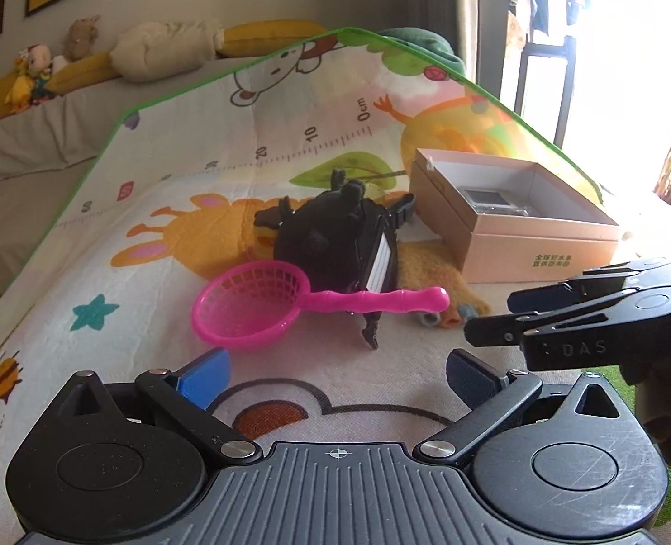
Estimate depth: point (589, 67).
About 174.5 centimeters
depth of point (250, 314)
About 23.2 centimeters
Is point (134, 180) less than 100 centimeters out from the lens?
Yes
